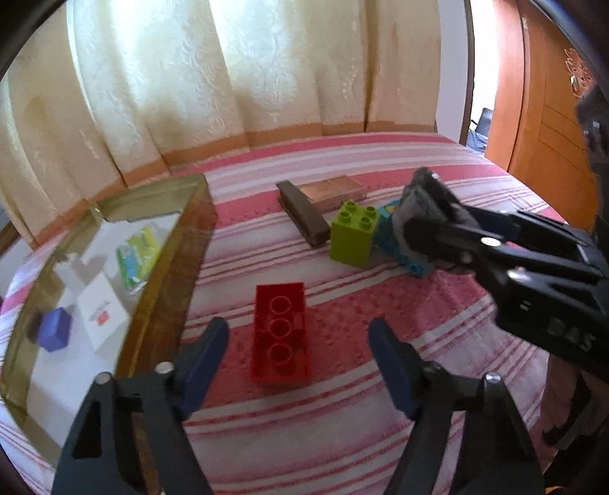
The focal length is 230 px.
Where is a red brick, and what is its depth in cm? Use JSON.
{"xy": [282, 333], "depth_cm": 13.1}
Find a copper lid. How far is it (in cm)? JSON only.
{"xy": [324, 198], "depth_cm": 22.9}
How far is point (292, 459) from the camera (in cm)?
9.0
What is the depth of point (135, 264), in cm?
15.8
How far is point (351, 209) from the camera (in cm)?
17.2
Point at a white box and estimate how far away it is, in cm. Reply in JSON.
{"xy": [102, 316], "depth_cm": 12.2}
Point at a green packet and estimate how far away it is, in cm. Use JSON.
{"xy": [137, 255], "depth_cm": 16.4}
